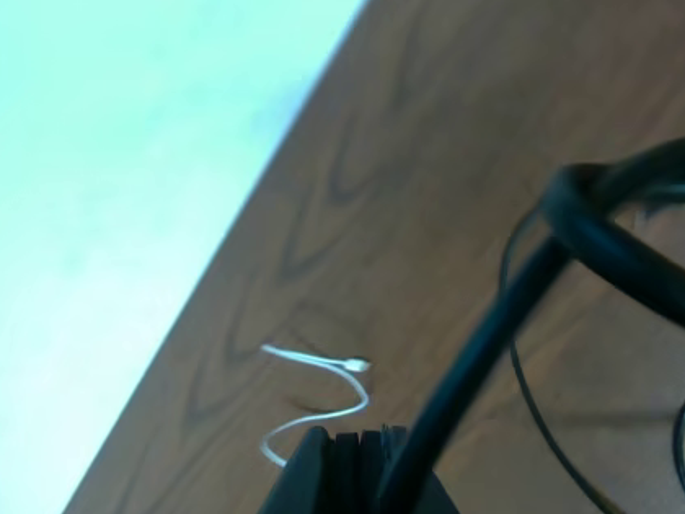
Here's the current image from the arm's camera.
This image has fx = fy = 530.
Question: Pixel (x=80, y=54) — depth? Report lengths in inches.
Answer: 16.1 inches

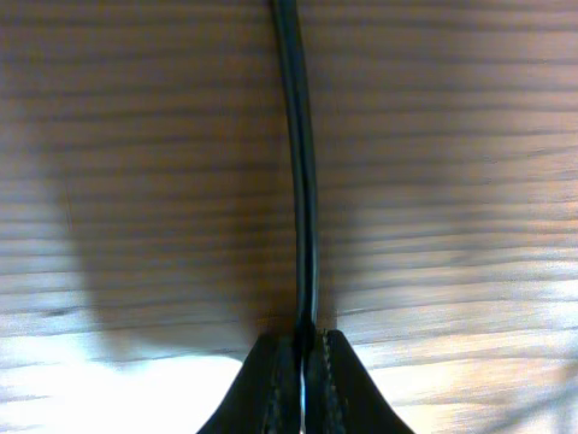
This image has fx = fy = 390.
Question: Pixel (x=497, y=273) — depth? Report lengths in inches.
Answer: 3.8 inches

